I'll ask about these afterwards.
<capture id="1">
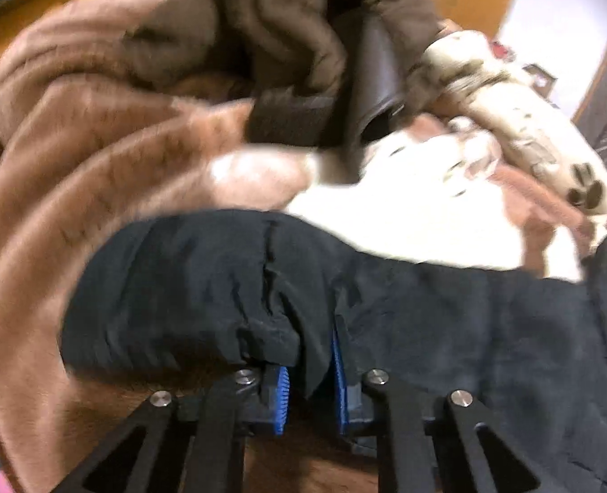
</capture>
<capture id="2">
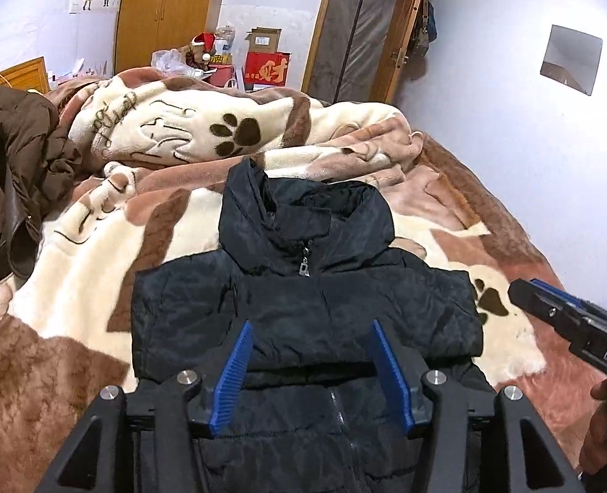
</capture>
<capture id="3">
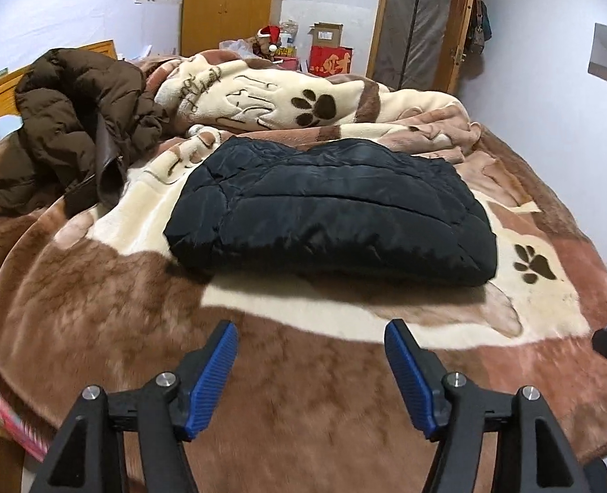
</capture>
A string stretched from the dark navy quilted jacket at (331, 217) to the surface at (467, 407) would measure 28.4 cm.
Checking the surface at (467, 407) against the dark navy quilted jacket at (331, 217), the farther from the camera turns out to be the dark navy quilted jacket at (331, 217).
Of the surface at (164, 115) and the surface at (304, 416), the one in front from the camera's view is the surface at (304, 416).
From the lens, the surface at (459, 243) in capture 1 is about 24.1 cm away.
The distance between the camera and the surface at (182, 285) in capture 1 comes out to 11.6 cm.
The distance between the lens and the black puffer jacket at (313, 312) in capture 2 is 33.6 cm.
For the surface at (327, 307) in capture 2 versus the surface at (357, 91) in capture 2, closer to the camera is the surface at (327, 307) in capture 2.
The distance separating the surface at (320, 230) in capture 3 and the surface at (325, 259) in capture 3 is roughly 3.6 cm.
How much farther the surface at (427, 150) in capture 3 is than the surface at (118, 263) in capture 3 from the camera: 33.4 cm.
